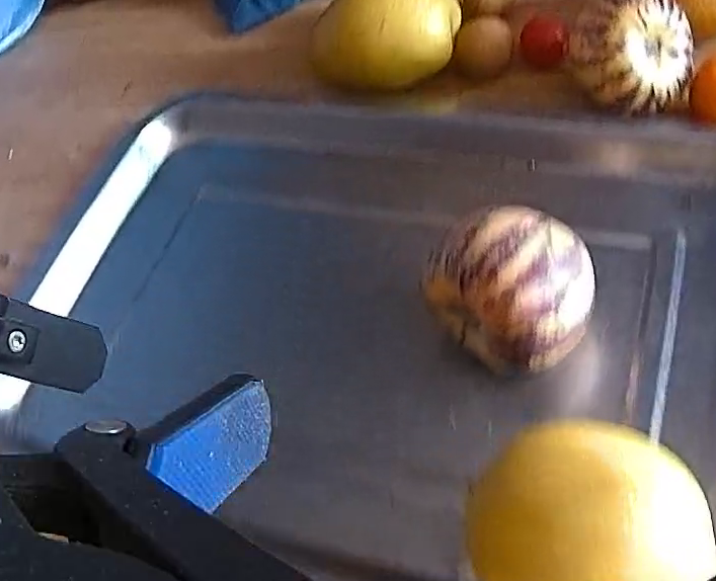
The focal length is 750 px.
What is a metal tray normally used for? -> It is normally used for holding, carrying or baking food.
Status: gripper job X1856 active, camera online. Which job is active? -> The active gripper job is X1856.
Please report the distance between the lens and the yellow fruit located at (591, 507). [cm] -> 16.0 cm
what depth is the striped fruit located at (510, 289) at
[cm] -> 21.1 cm
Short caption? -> Fruit on and around a metal tray
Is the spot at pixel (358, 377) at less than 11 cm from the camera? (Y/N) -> N
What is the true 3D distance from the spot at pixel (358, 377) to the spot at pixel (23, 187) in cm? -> 23.4 cm
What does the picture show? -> A robot gripper is over a metal tray holding a striped fruit and a yellow fruit, with more fruit on the wooden surface behind it.
